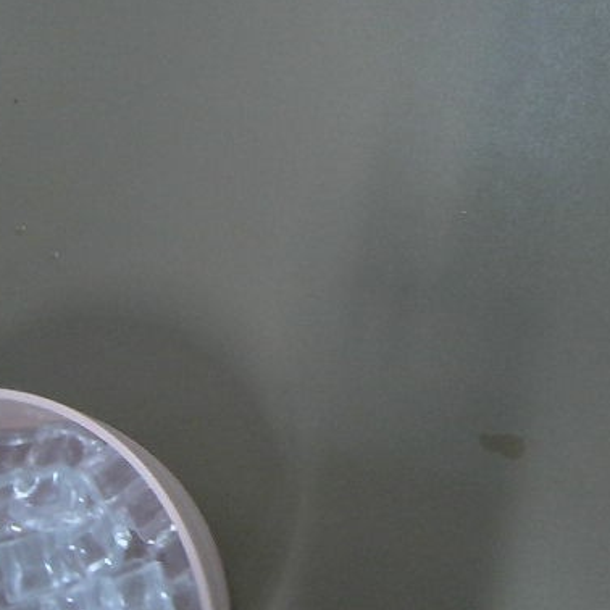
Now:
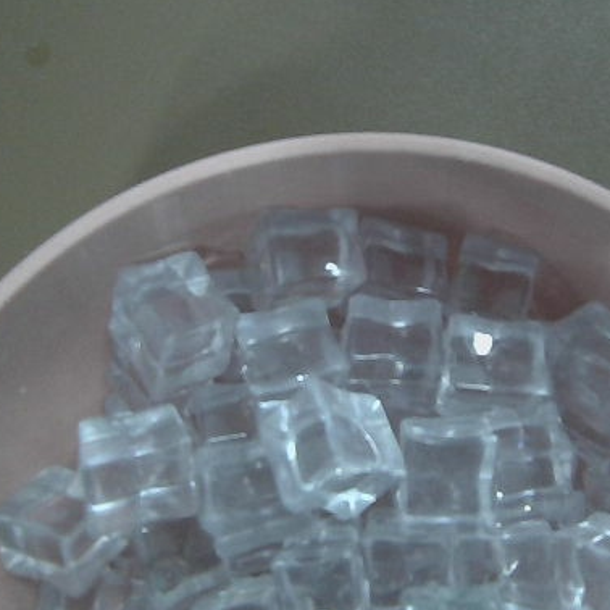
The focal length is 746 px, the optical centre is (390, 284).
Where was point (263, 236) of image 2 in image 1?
out of view
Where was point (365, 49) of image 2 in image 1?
[26, 328]
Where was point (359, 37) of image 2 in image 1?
[21, 323]
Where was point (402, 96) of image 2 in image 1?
[52, 347]
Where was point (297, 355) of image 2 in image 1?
out of view
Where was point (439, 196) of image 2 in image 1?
out of view
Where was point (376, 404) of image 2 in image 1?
out of view
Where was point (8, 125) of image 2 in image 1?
out of view
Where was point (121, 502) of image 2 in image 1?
out of view
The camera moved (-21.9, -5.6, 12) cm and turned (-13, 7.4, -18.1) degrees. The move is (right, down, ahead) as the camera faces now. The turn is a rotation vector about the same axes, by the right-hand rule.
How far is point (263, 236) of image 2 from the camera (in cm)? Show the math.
In image 1: out of view, so can't triangulate
Depth ≈ 17.6 cm
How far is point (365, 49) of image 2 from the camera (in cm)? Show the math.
In image 1: (26, 328)
Lens distortion: small
Without the rotation = (26, 328) rotated by (13, -7.4, 18.1) degrees = (-82, 11)
Disparity in x = -82 - 365 = -447 px
Pixels from centre = -82 - 390 = -472 px
Depth = (focal length × move right - pixels from centre × move ahead) / disparity = (746 × (-21.9) - (-472) × 12) / (-447) = (-16337.4 - (-5664)) / (-447) = -10673.4 / (-447) = 23.9 cm
